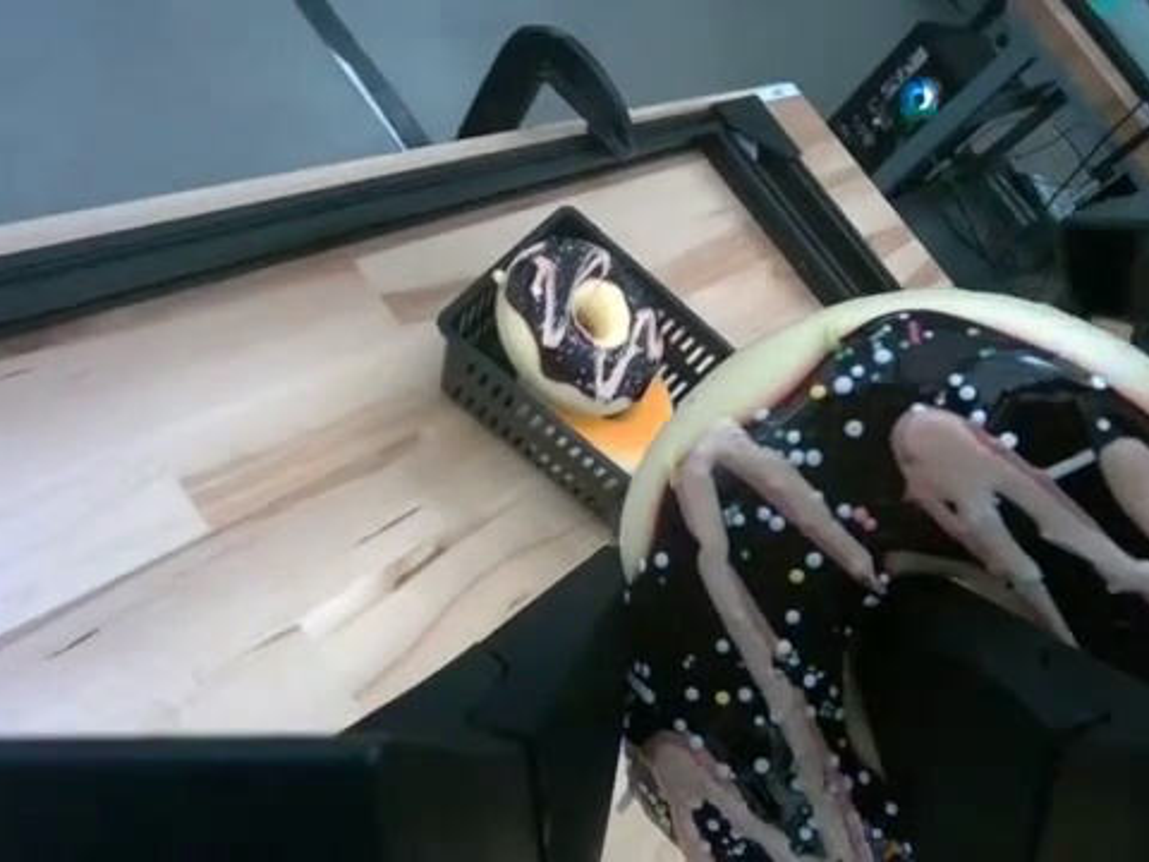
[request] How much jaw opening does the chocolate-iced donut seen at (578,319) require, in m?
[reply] about 0.081 metres
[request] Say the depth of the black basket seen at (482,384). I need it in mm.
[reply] about 339 millimetres
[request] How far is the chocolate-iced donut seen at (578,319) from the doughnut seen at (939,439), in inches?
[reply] about 10.8 inches
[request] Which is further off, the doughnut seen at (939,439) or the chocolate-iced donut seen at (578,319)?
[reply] the chocolate-iced donut
